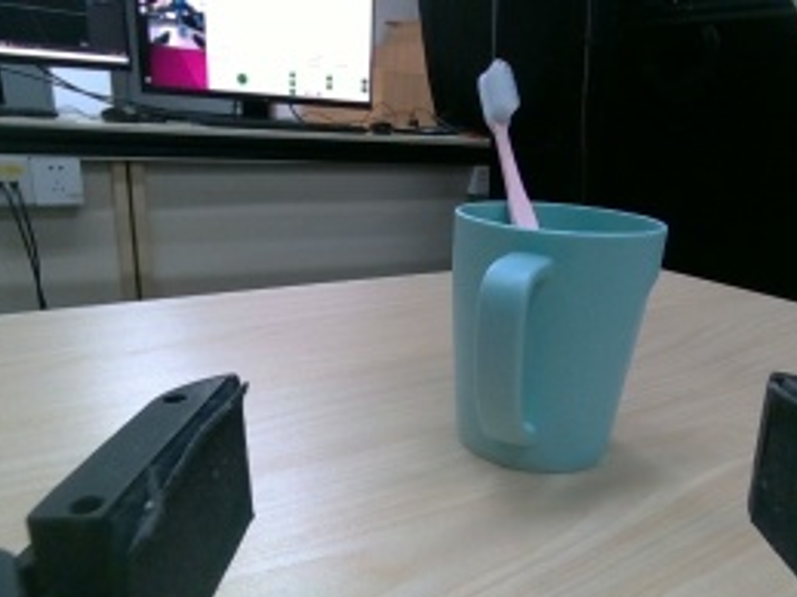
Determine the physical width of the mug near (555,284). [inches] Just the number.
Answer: 2.9
